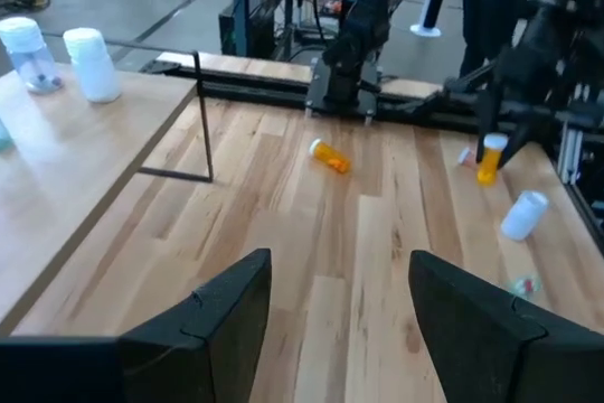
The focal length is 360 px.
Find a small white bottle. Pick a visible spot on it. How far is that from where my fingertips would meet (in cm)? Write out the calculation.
Where the fingertips would meet: pixel (348, 267), depth ≈ 11.0 cm
Small white bottle: pixel (96, 76), depth ≈ 34.3 cm
Ahead = object depth - fingertip depth = 34.3 - 11.0 = 23.3 cm
Right of the fingertips ≈ -21.8 cm
Down from the fingertips ≈ -14.1 cm
Total distance = sqrt(ahead^2 + right^2 + down^2) = sqrt(23.3^2 + (-21.8)^2 + (-14.1)^2) = 34.9 cm
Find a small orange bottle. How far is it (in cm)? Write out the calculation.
Location: (323, 151)
Edge pixels: (311, 144), (349, 169)
Size in pixels = sqrt((349 - 311)^2 + (169 - 144)^2) = 45 px
True size ≈ 6.9 cm
Distance from the camera = focal length * true size / size in pixels = 360 * 6.9 / 45 = 55.2 cm
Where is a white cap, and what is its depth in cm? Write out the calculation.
Location: (17, 28)
Edge pixels: (3, 43), (38, 26)
Size in pixels = sqrt((38 - 3)^2 + (43 - 26)^2) = 39 px
True size ≈ 3.4 cm
Distance from the camera = focal length * true size / size in pixels = 360 * 3.4 / 39 = 31.4 cm
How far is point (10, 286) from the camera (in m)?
0.212
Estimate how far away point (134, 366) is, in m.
0.035
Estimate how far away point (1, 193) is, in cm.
26.3
